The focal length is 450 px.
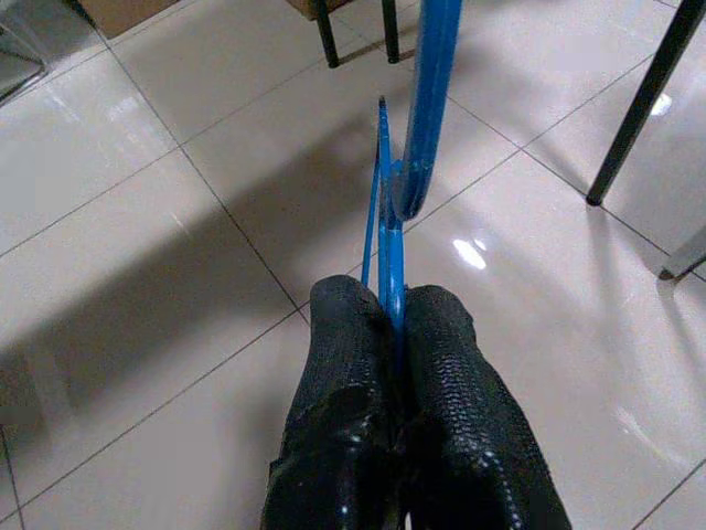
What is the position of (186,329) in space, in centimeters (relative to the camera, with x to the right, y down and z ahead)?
(-31.4, 13.2, 85.3)

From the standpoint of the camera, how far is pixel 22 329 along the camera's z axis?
90.5 centimetres

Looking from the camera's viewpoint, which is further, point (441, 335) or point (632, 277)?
point (632, 277)

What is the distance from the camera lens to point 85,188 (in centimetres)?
107.1

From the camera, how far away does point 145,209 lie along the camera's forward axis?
1.008 metres

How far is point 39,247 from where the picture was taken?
0.996 meters

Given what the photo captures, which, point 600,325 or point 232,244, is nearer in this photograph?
point 600,325

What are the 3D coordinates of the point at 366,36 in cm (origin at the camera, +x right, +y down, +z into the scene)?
(4.3, -60.7, 120.7)

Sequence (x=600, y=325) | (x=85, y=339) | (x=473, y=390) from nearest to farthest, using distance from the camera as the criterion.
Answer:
(x=473, y=390)
(x=600, y=325)
(x=85, y=339)

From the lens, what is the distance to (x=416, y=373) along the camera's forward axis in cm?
6.9

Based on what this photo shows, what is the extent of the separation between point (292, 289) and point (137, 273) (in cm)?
34.2

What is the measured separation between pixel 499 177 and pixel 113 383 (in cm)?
85.5

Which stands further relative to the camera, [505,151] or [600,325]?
[505,151]

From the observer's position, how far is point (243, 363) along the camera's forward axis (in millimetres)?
809

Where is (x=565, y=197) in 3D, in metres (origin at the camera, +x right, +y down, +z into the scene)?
(0.423, -0.125, 0.875)

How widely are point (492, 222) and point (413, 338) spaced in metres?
0.838

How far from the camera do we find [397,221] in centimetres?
9.3

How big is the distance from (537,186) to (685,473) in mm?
532

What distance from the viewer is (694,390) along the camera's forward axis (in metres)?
0.675

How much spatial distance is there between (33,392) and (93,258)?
282 millimetres

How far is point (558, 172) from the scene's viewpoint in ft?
2.951

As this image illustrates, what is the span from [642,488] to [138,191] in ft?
3.623

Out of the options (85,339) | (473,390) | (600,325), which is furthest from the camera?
(85,339)
